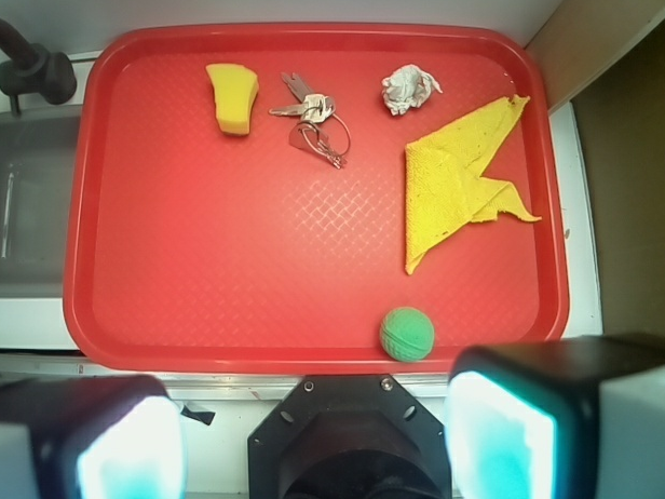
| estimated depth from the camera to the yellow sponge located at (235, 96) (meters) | 0.30 |
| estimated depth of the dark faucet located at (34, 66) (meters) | 0.27 |
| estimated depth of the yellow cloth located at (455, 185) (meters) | 0.29 |
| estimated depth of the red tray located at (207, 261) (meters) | 0.29 |
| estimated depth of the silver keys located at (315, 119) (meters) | 0.31 |
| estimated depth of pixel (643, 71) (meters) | 0.26 |
